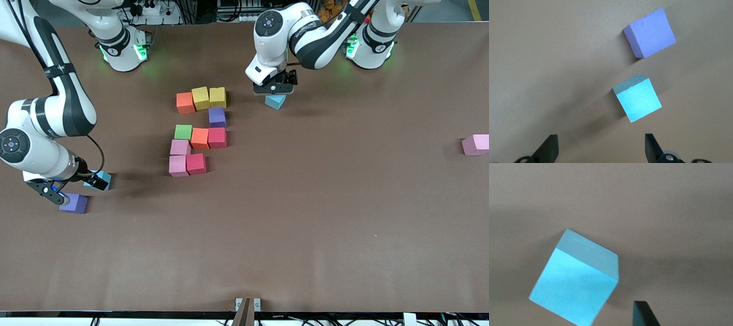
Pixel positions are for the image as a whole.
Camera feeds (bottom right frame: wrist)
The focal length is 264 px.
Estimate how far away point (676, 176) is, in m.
0.25
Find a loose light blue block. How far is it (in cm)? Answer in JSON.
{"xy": [574, 280], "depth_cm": 22.9}
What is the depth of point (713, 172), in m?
0.25
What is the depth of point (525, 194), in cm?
27.9
